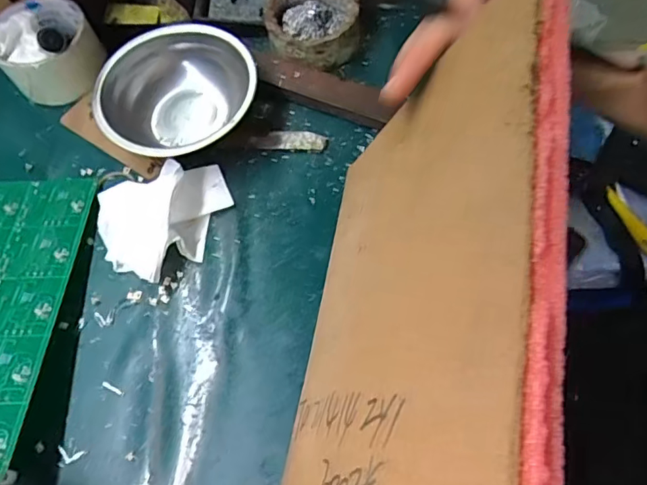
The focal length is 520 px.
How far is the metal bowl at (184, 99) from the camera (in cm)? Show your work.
Endpoints: (92, 92), (256, 92)
Actual size ≈ 13.4 cm
Size in pixels = 256 - 92 = 164 px
Depth = focal length × actual size / size in pixels = 520 × 13.4 / 164 = 42.5 cm
